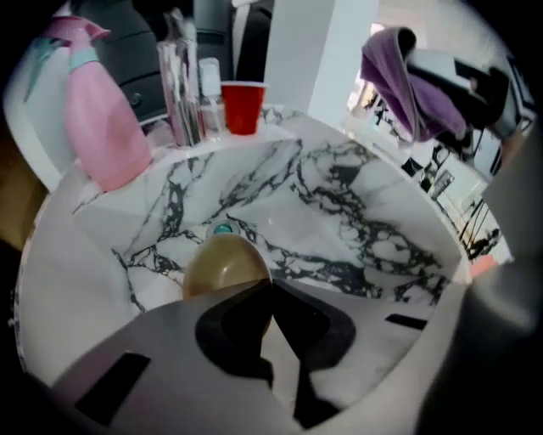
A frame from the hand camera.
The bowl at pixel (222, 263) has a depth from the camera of 5 inches.
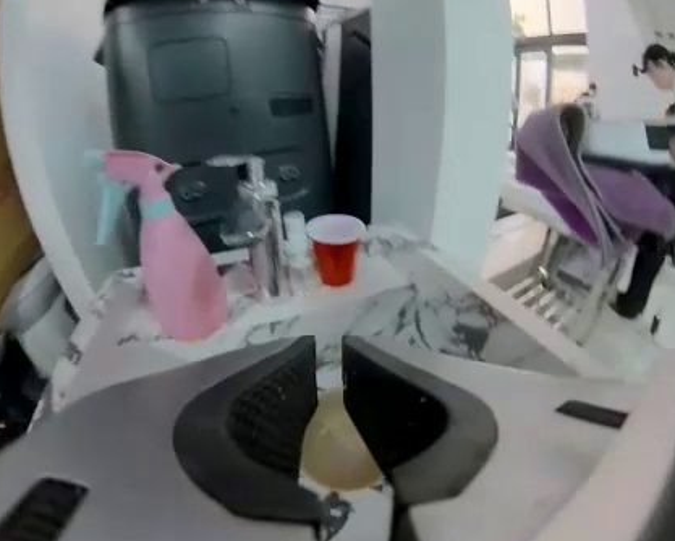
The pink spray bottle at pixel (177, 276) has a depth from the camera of 8 inches.
